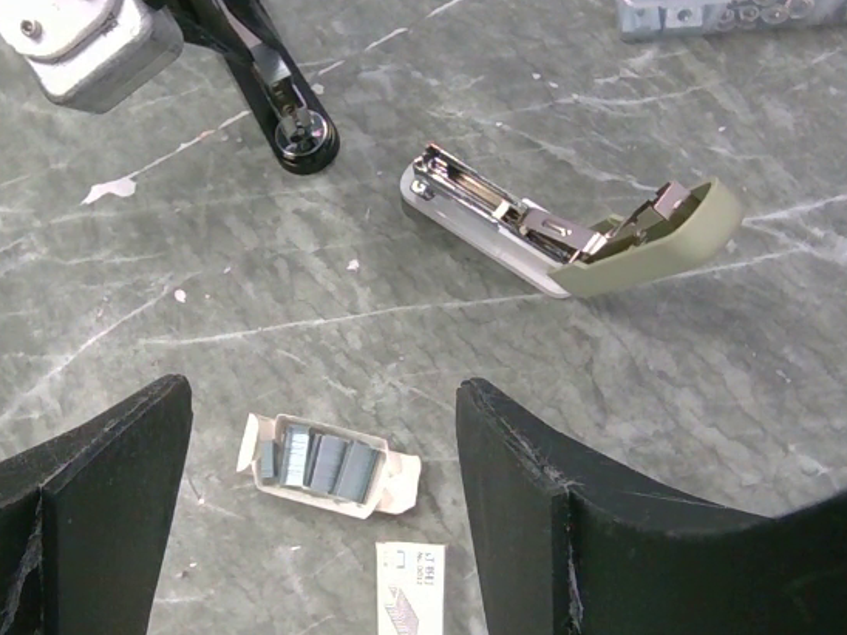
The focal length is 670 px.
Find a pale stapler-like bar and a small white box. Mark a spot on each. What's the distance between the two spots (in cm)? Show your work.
Pale stapler-like bar: pixel (578, 260), depth ~ 28.7 cm
Small white box: pixel (410, 561), depth ~ 28.5 cm
Offset in the image plane ~ 14.7 cm
Depth offset = 28.7 - 28.5 = 0.2 cm
Total distance = sqrt(offset in the image plane**2 + depth offset**2) = sqrt(14.7**2 + 0.2**2) = 14.7 cm
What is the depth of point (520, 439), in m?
0.103
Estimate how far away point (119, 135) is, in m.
0.401
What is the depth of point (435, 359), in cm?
32.8
